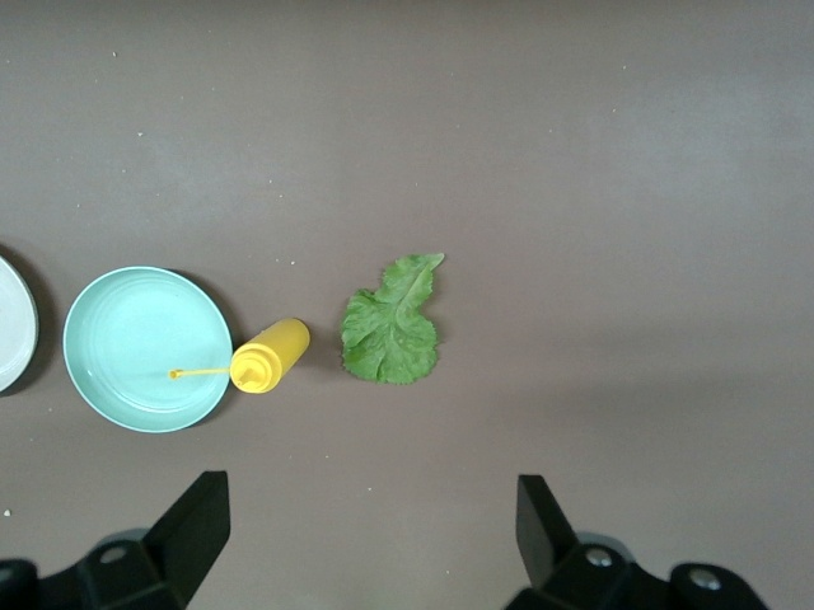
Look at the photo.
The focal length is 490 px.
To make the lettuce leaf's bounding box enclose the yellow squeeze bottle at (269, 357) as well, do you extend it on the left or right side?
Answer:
Left
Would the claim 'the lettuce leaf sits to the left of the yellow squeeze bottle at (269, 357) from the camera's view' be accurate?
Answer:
No
